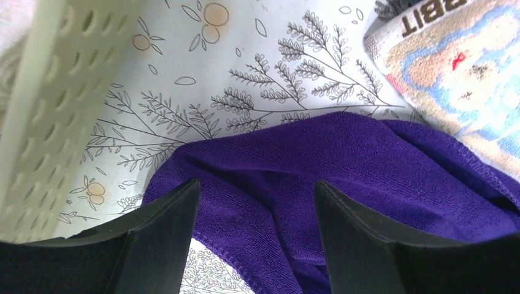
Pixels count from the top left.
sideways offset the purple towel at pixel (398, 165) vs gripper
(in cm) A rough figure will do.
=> right: 8cm
